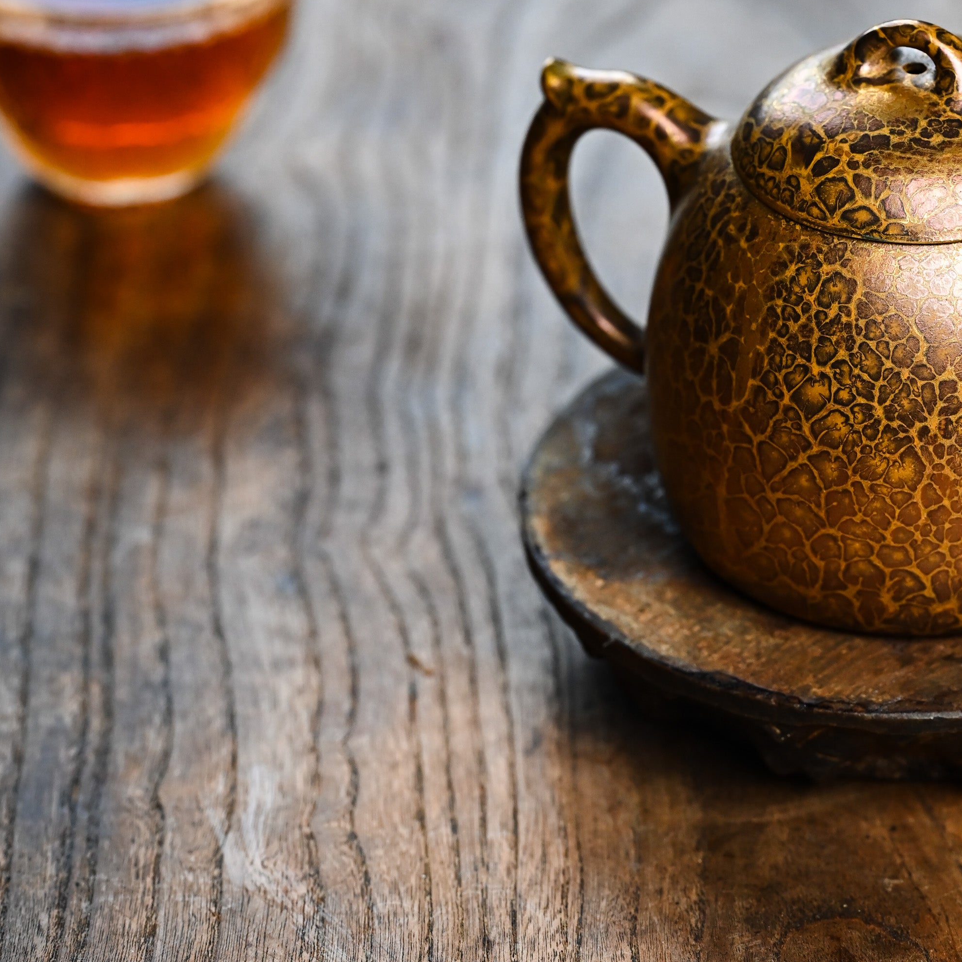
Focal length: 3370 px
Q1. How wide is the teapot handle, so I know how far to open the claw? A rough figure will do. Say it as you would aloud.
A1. three centimetres

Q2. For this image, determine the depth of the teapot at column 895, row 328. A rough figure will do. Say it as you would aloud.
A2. fifty-one centimetres

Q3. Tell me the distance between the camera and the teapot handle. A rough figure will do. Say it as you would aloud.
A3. fifty-six centimetres

